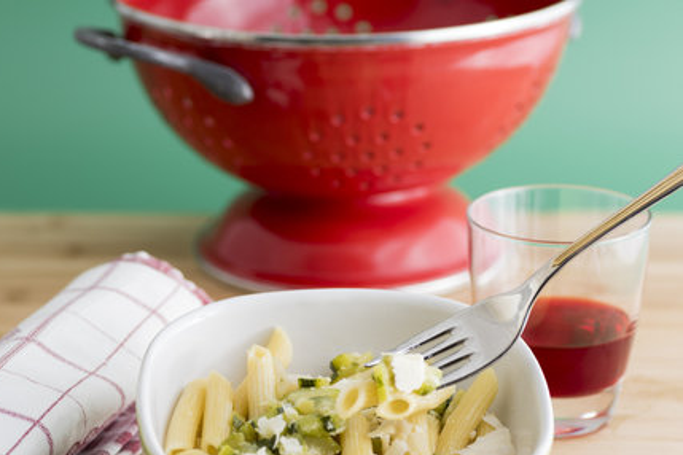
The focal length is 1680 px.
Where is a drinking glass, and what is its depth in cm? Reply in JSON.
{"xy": [573, 296], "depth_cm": 67.0}
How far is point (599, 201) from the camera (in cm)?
70.5
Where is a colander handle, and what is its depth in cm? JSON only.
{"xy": [172, 61], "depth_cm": 76.1}
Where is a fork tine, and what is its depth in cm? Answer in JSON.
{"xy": [427, 339], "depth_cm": 64.0}
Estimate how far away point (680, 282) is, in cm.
84.5
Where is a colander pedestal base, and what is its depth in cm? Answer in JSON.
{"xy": [341, 242], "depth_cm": 83.5}
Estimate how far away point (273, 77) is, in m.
0.763
